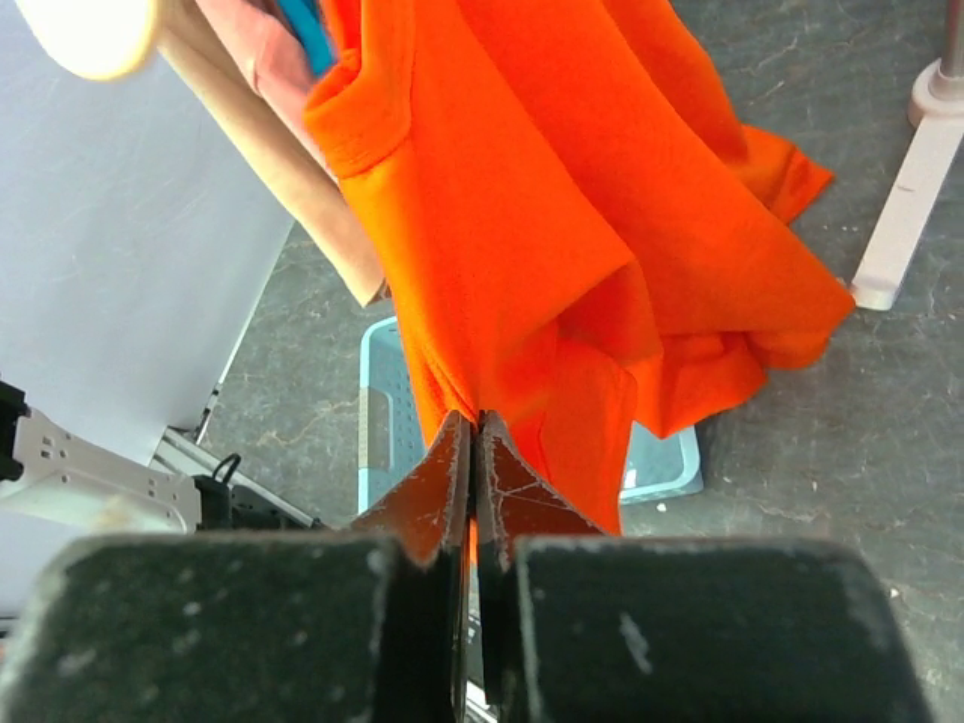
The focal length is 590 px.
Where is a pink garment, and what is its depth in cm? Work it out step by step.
Pixel: (268, 56)
Edge pixels: (259, 96), (307, 64)
Size in pixels = √((307 − 259)² + (96 − 64)²) = 58 px
True size ≈ 2.9 cm
Distance from the camera = focal length × true size / size in pixels = 590 × 2.9 / 58 = 29.5 cm
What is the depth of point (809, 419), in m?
0.437
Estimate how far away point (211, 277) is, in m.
0.874
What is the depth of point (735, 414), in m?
0.465
